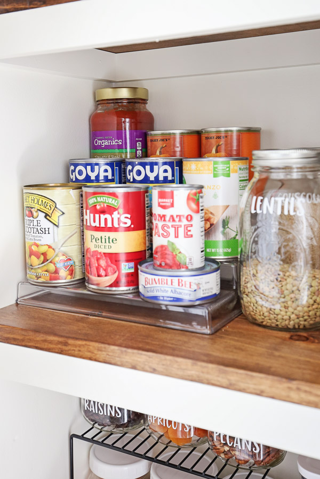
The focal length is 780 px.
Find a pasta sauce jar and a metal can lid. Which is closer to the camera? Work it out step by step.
Pasta sauce jar: at (120, 123), depth: about 100.9 cm
Metal can lid: at (179, 272), depth: about 83.6 cm
Comparison: 83.6 < 100.9
Answer: metal can lid
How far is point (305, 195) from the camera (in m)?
0.809
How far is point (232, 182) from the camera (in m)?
0.894
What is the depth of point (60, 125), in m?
1.004
